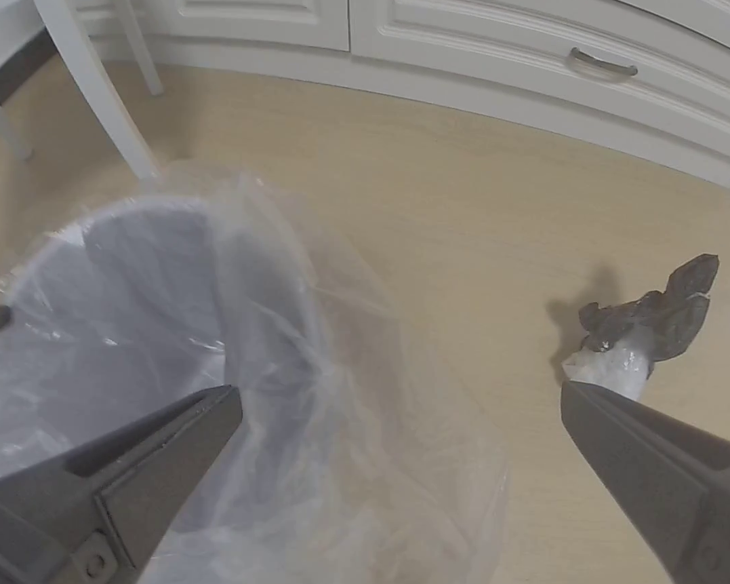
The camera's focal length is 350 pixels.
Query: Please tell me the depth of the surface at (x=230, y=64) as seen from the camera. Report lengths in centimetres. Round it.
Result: It's roughly 60 centimetres from the lens.
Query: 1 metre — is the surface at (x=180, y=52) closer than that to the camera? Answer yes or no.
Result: Yes
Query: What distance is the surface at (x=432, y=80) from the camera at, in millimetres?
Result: Its depth is about 512 millimetres.
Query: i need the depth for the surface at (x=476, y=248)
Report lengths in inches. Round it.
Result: Its depth is about 18 inches.
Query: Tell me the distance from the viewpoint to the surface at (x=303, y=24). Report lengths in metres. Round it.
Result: It's about 0.47 metres away.
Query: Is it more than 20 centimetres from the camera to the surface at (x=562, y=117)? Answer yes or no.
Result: Yes
